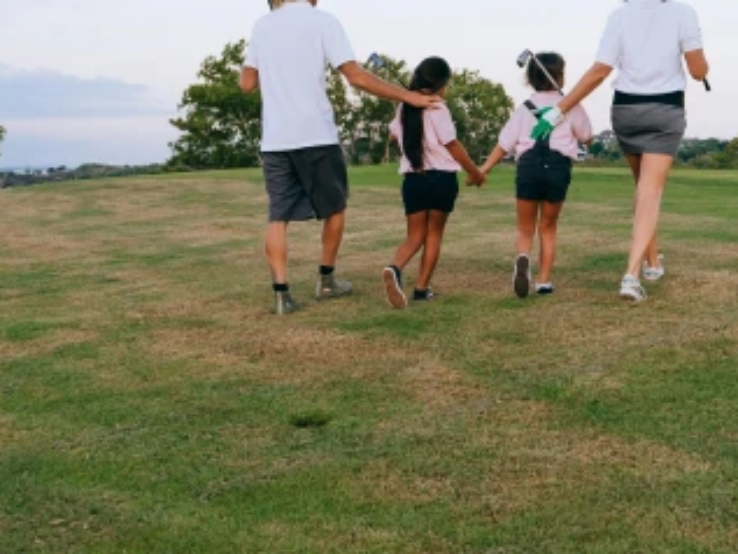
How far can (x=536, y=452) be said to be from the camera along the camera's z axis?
13.2 ft

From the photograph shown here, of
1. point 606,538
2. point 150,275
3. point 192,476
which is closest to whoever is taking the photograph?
point 606,538

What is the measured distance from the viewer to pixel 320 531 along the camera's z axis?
132 inches

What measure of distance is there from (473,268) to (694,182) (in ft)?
44.9

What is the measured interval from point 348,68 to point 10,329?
300cm

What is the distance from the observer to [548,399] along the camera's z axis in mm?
4714

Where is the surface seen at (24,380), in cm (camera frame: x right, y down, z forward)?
(-189, 57, 549)

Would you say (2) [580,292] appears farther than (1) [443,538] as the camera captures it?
Yes

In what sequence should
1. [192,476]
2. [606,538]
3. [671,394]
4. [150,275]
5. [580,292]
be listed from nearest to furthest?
1. [606,538]
2. [192,476]
3. [671,394]
4. [580,292]
5. [150,275]

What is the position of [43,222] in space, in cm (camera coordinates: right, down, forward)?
(-529, -89, 1618)

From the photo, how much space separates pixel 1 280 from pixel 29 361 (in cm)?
386

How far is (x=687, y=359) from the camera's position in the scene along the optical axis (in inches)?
208

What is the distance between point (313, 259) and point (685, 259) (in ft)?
11.6

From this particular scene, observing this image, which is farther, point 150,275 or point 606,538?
point 150,275

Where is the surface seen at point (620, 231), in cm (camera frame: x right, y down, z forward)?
(282, -51, 1133)

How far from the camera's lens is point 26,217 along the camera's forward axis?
1721cm

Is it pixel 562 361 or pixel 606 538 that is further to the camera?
pixel 562 361

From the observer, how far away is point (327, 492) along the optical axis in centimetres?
368

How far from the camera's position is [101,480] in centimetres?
390

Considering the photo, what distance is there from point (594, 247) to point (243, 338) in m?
4.76

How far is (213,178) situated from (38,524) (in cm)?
2241

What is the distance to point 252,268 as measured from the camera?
9.49 metres

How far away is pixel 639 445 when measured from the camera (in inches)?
160
